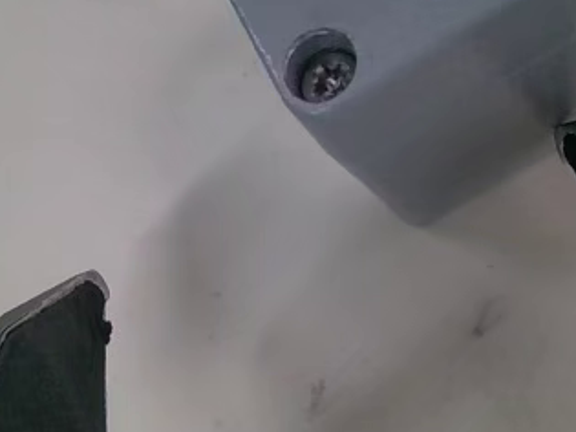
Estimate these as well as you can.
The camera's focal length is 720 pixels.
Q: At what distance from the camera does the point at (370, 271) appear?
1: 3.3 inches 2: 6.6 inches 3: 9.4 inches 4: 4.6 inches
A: 4
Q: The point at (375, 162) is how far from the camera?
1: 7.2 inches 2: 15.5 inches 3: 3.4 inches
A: 3
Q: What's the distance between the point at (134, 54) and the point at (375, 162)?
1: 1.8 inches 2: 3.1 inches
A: 2
